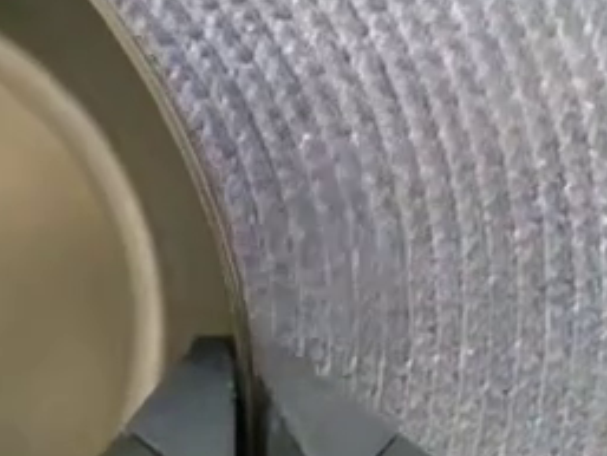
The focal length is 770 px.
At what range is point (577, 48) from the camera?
0.148 m

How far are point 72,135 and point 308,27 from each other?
4.7 cm

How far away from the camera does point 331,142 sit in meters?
0.144

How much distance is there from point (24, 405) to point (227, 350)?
58 millimetres

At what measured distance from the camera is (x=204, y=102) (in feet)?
0.464

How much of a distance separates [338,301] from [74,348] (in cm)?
5.0

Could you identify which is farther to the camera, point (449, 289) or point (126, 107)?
point (449, 289)

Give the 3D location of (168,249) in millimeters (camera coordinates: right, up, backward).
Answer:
(-24, -4, -131)

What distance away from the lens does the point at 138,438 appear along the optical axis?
7.1 centimetres

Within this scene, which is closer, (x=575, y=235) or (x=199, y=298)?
(x=199, y=298)

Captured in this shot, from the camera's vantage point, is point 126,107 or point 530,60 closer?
point 126,107

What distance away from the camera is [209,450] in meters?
0.070

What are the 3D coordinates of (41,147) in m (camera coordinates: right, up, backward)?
(-0.047, 0.014, -0.130)

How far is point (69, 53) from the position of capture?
12.2cm

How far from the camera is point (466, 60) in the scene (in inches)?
5.74

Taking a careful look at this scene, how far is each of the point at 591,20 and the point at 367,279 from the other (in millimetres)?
60

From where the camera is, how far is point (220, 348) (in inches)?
3.91

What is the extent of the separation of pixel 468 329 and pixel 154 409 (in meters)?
0.083

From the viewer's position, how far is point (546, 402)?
150mm

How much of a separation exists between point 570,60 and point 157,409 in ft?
0.343

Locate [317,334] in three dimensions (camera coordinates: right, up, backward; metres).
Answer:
(0.002, -0.020, -0.145)
